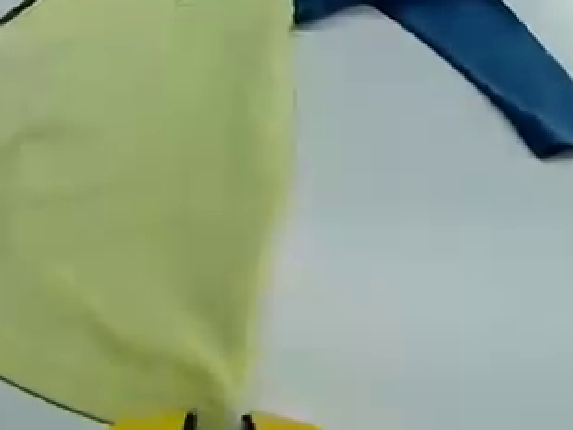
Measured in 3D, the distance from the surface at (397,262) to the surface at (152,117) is one hundred thirty-eight millimetres.
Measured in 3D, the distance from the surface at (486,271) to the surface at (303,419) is eighty-nine millimetres.
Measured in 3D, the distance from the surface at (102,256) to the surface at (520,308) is one hundred seventy millimetres.
